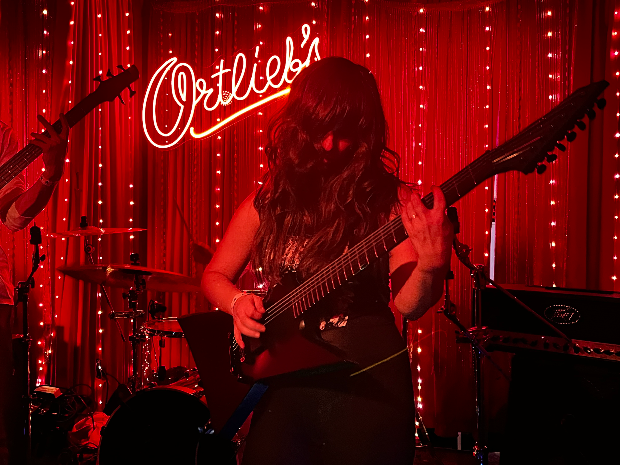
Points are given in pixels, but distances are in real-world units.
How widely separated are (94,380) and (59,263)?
0.88 m

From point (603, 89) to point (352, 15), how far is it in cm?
277

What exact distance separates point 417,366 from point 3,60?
360cm

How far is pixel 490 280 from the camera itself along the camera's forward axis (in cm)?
248

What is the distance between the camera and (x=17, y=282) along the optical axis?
376 cm

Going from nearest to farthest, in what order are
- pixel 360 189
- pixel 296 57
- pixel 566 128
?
pixel 566 128
pixel 360 189
pixel 296 57

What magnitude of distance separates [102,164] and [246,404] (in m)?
2.94

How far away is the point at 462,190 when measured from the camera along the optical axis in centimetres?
124

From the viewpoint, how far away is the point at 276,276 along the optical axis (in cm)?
151

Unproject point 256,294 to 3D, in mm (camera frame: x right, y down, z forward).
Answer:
(-165, 193, 1640)

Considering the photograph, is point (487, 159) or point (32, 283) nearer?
point (487, 159)

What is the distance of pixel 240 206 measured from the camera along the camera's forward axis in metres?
1.61

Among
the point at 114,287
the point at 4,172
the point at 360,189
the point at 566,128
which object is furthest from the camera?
the point at 114,287

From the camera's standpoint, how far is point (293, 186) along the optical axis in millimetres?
1592

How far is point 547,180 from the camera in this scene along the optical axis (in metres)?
3.42

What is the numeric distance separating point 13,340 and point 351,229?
2444mm

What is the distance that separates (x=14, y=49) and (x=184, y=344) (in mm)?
2440

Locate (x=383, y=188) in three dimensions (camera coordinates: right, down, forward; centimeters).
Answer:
(20, -12, 147)

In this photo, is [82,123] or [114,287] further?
[82,123]

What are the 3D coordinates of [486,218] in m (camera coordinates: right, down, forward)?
(1.17, -0.09, 3.51)

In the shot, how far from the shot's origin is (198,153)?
391 cm

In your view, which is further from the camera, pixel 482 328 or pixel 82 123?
pixel 82 123

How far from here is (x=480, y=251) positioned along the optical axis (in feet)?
11.6
